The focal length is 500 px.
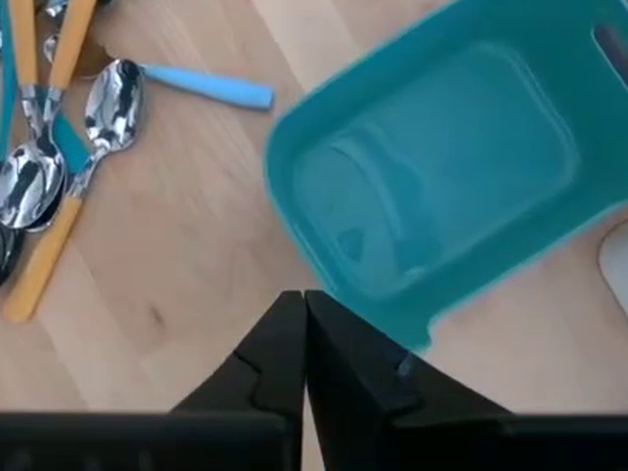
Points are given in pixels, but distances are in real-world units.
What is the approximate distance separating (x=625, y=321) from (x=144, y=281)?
325 millimetres

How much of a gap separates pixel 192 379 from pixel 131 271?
3.33 inches

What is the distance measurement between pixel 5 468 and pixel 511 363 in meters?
0.36

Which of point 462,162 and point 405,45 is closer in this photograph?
point 405,45

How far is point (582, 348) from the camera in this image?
36.0 cm

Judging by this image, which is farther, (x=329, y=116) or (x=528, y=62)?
(x=528, y=62)

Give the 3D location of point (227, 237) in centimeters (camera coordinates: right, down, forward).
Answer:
(-5.9, 0.1, 33.6)

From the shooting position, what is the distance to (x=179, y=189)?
333 millimetres

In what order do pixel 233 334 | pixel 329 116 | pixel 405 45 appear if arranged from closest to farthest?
pixel 405 45 < pixel 329 116 < pixel 233 334

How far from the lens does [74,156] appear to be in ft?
1.06

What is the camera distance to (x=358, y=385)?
69 millimetres

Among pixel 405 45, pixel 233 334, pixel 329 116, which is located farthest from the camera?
pixel 233 334

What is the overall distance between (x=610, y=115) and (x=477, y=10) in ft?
0.34

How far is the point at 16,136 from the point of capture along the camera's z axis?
0.32 meters

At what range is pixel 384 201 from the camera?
341mm

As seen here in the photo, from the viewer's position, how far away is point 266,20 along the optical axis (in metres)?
0.34

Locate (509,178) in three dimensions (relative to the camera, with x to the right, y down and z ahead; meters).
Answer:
(0.127, -0.038, 0.347)

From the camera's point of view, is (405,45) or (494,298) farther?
(494,298)

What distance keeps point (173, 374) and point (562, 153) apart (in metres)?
0.30

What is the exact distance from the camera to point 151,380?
0.33 m

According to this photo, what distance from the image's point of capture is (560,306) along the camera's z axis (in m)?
0.36

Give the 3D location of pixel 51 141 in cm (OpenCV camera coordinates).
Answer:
(-17.6, -6.3, 31.6)

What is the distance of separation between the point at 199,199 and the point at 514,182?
0.21 m
